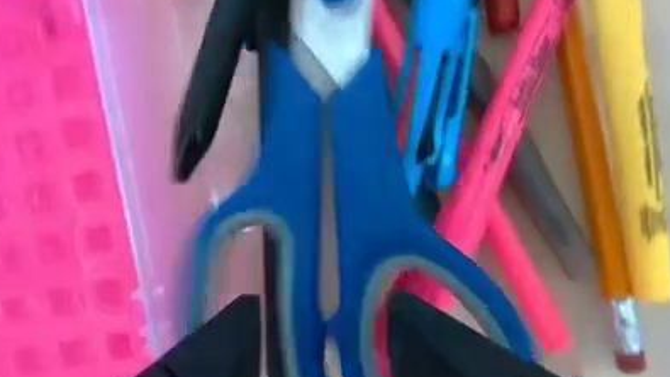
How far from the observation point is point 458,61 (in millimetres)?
136

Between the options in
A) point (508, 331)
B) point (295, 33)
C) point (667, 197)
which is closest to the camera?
point (508, 331)

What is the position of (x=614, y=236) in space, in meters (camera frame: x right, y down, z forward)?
(0.068, 0.012, 0.142)

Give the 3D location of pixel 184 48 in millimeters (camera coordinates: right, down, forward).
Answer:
(-44, -40, 158)

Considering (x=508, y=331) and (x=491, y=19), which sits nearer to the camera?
(x=508, y=331)

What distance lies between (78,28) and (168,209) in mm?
66

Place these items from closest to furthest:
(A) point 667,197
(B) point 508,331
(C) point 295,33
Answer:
(B) point 508,331
(C) point 295,33
(A) point 667,197

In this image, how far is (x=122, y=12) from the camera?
14.6 cm

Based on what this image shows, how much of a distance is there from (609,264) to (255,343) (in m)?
0.097

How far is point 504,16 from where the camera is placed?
150 millimetres

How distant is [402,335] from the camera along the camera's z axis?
0.094 metres

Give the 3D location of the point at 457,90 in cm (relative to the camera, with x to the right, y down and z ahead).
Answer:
(2.9, -2.3, 13.6)

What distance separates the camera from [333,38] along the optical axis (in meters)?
0.133

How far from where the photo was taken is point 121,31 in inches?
5.63

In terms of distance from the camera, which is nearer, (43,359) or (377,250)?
(377,250)

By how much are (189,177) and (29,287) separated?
0.222 ft

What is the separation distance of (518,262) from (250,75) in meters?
0.087

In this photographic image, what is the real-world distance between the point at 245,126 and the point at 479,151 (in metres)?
0.063

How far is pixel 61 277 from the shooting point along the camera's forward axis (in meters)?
0.165

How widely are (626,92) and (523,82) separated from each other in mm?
22

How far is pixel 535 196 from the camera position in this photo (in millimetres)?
150

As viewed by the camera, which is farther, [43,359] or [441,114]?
[43,359]

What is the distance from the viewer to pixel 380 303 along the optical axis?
12.4 cm
